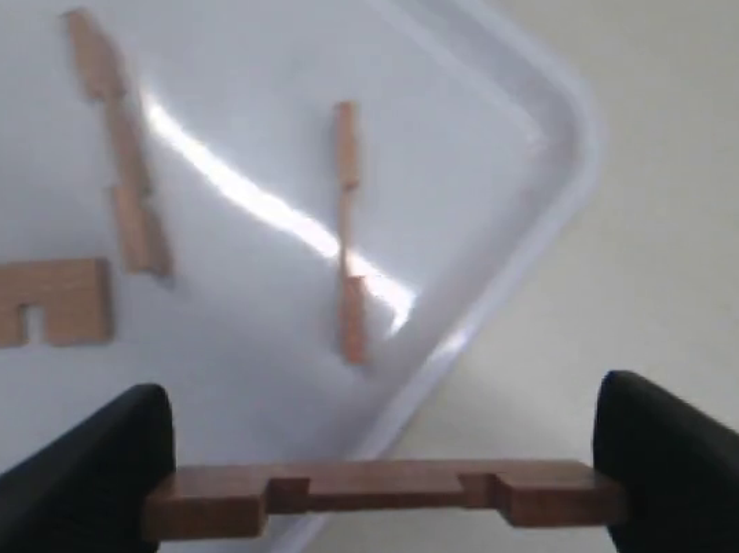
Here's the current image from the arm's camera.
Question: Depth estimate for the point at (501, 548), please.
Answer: 21.1 cm

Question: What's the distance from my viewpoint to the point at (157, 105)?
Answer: 21.1 cm

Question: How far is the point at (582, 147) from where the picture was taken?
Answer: 21.3 cm

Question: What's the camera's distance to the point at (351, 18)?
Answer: 21.9 cm

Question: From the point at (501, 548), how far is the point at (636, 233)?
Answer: 10.8 cm

